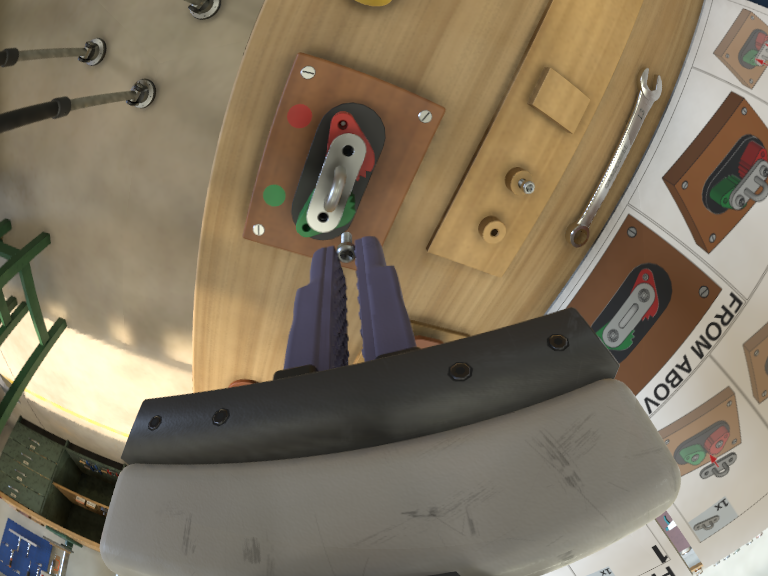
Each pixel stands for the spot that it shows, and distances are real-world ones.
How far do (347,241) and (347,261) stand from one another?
0.010 m

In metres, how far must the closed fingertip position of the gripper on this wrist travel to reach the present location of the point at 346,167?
0.048

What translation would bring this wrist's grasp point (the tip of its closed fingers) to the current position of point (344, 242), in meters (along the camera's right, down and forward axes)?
(-0.002, -0.007, -0.008)

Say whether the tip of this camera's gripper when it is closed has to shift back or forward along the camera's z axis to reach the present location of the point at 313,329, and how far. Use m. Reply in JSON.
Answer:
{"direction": "back", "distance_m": 0.053}

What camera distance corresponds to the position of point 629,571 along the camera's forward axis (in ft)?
0.538

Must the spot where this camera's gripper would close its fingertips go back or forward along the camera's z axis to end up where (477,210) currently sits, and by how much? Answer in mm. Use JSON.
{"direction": "forward", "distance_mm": 69}

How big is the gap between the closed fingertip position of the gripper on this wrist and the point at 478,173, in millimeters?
114

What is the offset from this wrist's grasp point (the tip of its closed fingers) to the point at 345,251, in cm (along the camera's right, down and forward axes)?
(-0.1, -0.4, -0.6)

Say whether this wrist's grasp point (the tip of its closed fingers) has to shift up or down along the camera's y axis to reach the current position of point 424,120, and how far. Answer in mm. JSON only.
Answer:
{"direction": "up", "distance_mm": 83}

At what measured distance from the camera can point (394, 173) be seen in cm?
18.8

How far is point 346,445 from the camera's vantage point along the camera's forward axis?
5.2cm

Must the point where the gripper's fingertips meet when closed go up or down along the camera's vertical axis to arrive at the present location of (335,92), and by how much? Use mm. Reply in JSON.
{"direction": "up", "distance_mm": 93}

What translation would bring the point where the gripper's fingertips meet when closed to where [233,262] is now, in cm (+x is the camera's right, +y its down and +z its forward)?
(-9.5, -0.6, 7.6)

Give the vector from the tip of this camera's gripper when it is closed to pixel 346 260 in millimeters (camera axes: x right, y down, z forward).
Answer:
(-1, 1, -7)

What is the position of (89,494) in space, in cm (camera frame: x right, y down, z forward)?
(-286.4, 200.8, 185.8)

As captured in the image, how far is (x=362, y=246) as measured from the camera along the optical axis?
5.44 inches

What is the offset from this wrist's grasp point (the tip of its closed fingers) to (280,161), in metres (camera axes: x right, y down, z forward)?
(-0.044, -0.060, 0.024)

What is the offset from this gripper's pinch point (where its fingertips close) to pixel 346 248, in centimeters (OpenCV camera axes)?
(-0.1, -0.4, -1.0)

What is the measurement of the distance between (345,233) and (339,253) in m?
0.017
